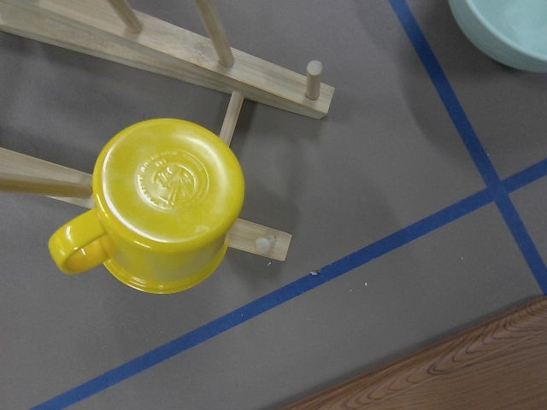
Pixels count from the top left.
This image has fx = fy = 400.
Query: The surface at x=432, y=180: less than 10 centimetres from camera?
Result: Nope.
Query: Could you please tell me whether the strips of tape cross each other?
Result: Yes, they do.
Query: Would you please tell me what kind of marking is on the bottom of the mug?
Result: It has a raised circular emblem moulded into it.
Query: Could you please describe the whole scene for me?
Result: A yellow mug sits upside down on a light wooden rack with upright pegs, resting on a grey surface. Strips of blue tape cross on the surface, and part of a pale turquoise bowl shows in the top right corner. A brown wood-grained surface is visible at the bottom right.
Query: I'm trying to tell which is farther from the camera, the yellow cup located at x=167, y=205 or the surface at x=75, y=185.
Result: The surface at x=75, y=185.
